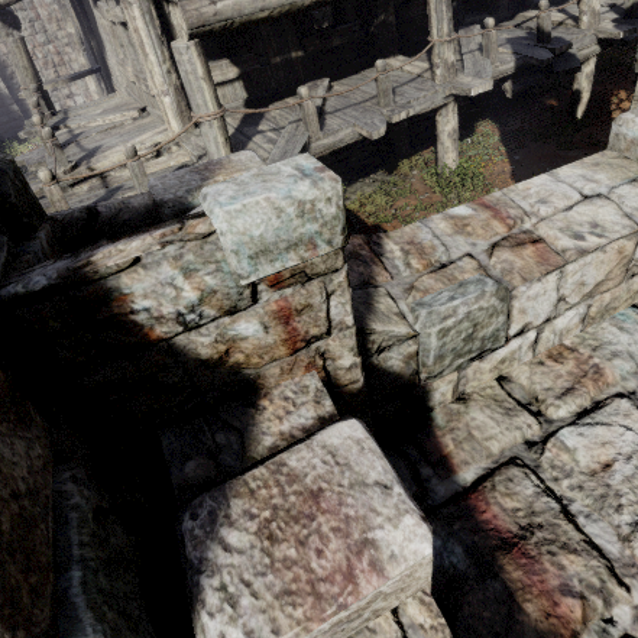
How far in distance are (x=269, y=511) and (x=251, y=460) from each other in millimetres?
263

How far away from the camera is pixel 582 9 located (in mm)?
9531

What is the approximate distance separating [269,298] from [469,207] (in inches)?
83.2

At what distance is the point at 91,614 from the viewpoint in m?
1.13

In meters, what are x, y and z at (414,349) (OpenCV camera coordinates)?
(0.58, 0.18, 2.80)

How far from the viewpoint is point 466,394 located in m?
3.35

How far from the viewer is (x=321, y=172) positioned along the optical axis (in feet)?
5.23

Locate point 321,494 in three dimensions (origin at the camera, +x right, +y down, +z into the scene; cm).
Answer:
(1, 61, 167)

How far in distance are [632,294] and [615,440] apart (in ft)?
4.35

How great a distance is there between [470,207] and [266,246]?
2187 millimetres

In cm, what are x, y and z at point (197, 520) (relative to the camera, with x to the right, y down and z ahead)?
(-43, 71, 169)

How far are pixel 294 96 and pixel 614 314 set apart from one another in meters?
7.77

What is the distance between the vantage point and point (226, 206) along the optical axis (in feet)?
5.02

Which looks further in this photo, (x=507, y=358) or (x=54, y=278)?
(x=507, y=358)

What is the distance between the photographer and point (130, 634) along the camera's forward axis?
1.26 metres

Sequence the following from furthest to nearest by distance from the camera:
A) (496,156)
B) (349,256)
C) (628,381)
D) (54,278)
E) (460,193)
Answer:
1. (496,156)
2. (460,193)
3. (628,381)
4. (349,256)
5. (54,278)

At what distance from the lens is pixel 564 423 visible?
3.05 metres

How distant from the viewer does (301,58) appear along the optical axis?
29.8ft

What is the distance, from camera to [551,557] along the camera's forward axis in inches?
99.0

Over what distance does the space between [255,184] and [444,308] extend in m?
1.56

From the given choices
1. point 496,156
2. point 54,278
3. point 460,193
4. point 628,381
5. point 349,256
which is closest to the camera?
point 54,278

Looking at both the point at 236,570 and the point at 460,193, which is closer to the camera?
the point at 236,570

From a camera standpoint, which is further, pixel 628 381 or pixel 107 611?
pixel 628 381
